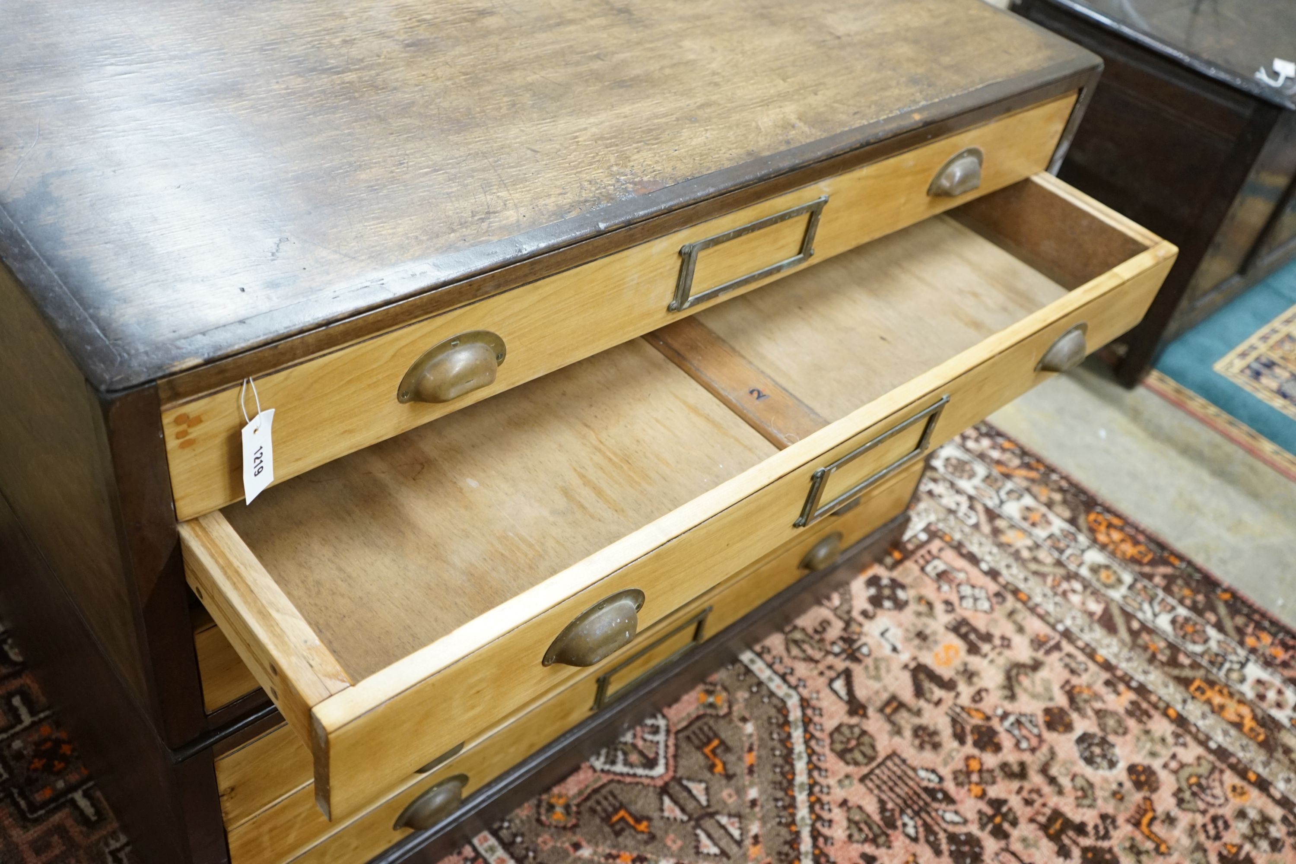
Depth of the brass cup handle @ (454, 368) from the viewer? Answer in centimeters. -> Somewhere near 118.0 centimeters.
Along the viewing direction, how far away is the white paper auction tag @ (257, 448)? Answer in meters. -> 1.106 meters or so.
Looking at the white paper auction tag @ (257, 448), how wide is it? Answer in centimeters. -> 1.9 centimeters wide.
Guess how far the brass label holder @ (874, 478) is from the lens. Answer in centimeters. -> Approximately 143.6 centimeters.
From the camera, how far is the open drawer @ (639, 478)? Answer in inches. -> I'd estimate 52.4 inches.
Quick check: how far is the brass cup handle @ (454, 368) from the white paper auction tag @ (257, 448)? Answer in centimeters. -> The distance is about 15.0 centimeters.
